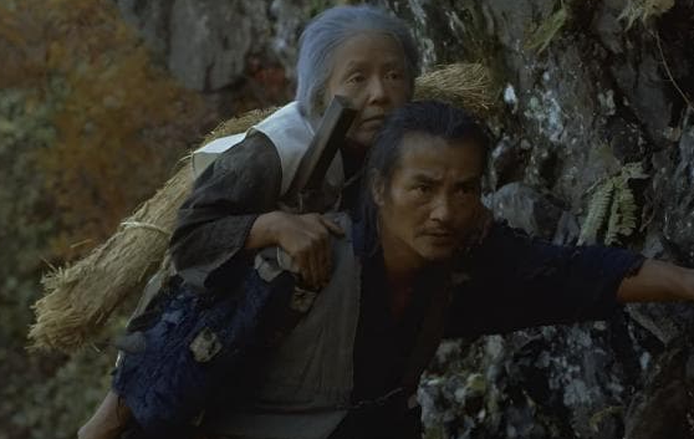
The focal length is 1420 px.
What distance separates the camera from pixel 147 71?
1264 cm

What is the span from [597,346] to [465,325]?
130 cm

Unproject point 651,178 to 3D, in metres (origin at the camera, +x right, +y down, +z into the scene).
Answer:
(1.15, -0.16, 5.42)

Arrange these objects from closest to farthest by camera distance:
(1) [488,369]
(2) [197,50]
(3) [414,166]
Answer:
(3) [414,166], (1) [488,369], (2) [197,50]

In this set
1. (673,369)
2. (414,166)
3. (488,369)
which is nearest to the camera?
(414,166)

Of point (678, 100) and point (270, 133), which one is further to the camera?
point (678, 100)

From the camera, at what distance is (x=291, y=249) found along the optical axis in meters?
4.02

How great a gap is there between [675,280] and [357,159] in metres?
1.06

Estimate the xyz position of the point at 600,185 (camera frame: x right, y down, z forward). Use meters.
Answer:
(0.99, -0.13, 5.57)

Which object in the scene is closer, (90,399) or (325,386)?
(325,386)

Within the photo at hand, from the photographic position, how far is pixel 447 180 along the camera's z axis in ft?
13.1

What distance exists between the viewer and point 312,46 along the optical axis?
15.0 ft

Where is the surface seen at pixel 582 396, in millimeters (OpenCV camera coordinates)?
(934, 701, 5657)

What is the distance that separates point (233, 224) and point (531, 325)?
101 cm

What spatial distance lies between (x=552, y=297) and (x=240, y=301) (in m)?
0.95

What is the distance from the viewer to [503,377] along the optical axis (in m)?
6.17

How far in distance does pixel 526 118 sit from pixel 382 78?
208 centimetres

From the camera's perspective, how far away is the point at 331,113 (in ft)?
13.9

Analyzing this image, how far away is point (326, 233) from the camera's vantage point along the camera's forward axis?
4086mm

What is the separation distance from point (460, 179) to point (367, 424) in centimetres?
83

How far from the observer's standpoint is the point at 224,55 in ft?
37.9

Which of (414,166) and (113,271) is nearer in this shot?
(414,166)

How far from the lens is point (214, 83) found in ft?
38.7
